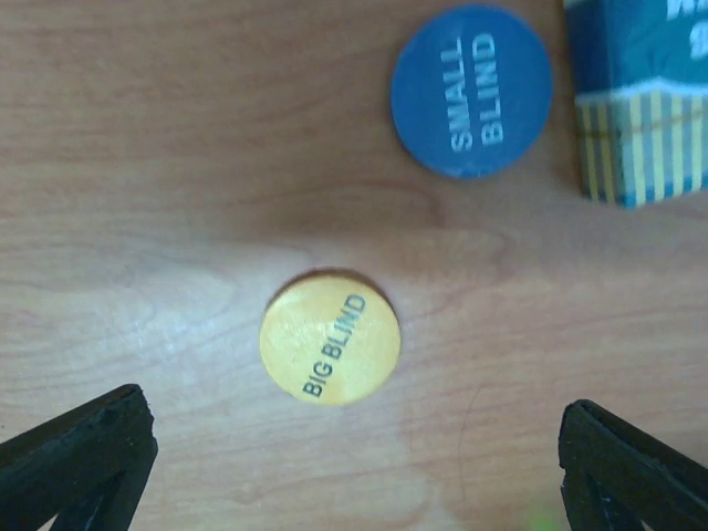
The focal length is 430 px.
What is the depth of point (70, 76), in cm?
12.2
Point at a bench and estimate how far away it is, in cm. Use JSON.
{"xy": [133, 166], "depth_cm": 13.0}
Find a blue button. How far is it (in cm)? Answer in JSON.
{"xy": [470, 91], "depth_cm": 12.3}
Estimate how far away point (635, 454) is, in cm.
6.9
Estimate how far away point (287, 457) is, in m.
0.16
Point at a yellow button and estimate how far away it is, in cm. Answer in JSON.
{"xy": [330, 337], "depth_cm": 14.5}
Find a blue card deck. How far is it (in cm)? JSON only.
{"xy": [642, 100], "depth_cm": 10.9}
